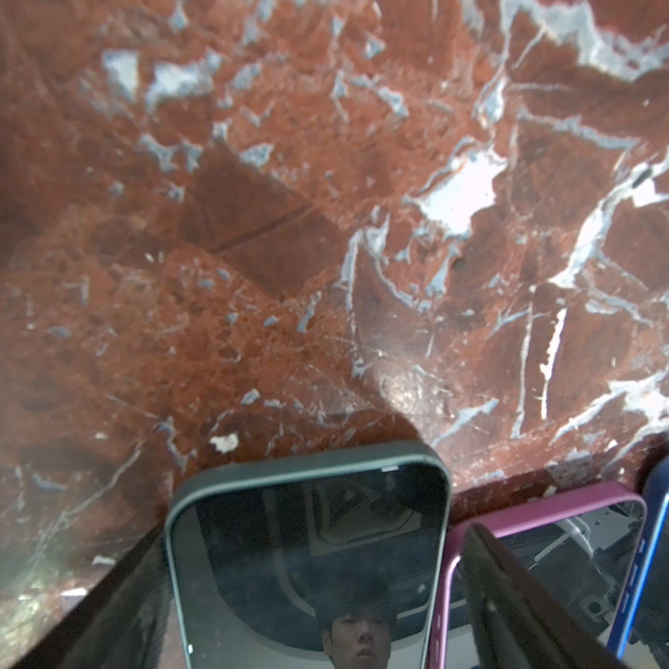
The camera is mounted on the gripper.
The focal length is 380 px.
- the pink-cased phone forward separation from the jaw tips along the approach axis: 14 mm
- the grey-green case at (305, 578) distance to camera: 97 mm
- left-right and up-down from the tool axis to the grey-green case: 3 mm to the left, then 9 mm down
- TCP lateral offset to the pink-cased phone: 70 mm to the right
